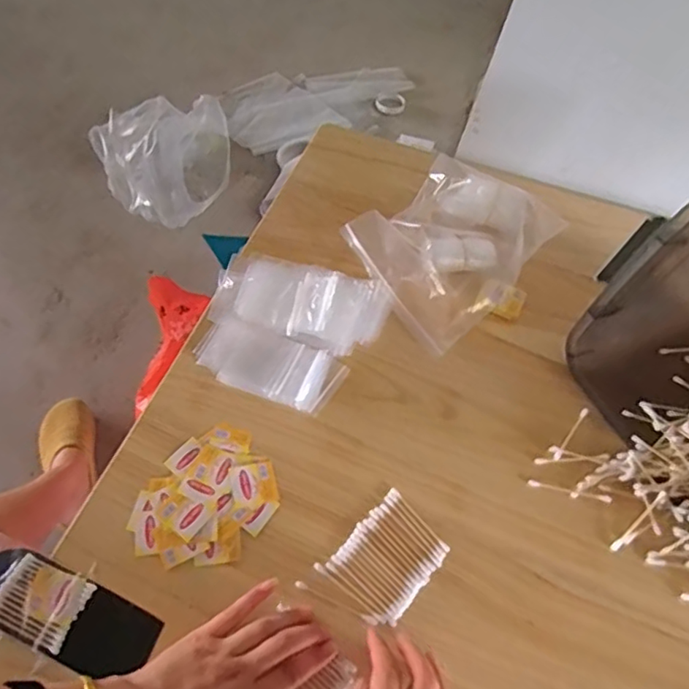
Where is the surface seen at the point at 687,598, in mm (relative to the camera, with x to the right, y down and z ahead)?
(295, 221, 565)

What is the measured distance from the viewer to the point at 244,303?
65.1cm

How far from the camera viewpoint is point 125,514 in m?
0.53

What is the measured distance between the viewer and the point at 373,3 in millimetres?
2048

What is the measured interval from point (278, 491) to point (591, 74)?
607 millimetres

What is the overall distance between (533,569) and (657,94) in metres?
0.57

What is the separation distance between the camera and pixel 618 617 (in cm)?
54.7

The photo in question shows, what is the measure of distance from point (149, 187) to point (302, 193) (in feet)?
2.27

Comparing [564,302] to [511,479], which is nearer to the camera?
[511,479]

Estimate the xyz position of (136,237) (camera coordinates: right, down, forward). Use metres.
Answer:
(-0.488, -0.252, 1.323)

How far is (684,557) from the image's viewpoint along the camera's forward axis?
571 millimetres

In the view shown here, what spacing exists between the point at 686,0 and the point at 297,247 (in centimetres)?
49.9

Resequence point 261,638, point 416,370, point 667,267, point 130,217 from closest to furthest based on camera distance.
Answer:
point 261,638
point 667,267
point 416,370
point 130,217

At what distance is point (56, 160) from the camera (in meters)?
1.40

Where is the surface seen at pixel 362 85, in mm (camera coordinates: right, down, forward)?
(48, -758, 1713)

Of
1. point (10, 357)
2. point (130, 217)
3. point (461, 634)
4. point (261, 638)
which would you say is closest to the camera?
point (261, 638)

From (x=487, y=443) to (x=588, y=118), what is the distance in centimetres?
43.9

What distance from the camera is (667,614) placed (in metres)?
0.55

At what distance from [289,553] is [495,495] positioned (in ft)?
0.68

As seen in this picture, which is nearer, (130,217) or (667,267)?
(667,267)

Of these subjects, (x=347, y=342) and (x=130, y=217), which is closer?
(x=347, y=342)

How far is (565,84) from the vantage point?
0.74 metres

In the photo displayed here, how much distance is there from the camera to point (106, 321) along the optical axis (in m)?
1.22
